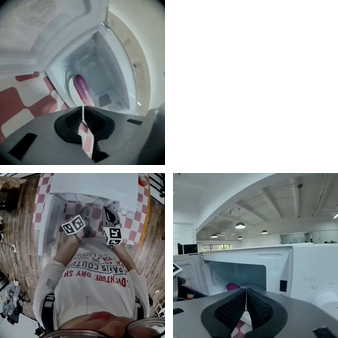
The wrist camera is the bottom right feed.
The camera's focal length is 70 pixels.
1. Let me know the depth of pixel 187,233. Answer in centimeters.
Somewhere near 227.6 centimeters.
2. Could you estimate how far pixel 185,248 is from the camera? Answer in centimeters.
I'd say 119.3 centimeters.
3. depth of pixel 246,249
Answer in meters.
It's 0.148 meters away.
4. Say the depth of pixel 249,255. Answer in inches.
The camera is 5.8 inches from pixel 249,255.
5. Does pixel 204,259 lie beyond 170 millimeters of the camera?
yes
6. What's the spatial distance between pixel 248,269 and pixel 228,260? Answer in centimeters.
Best guess: 29.5 centimeters.
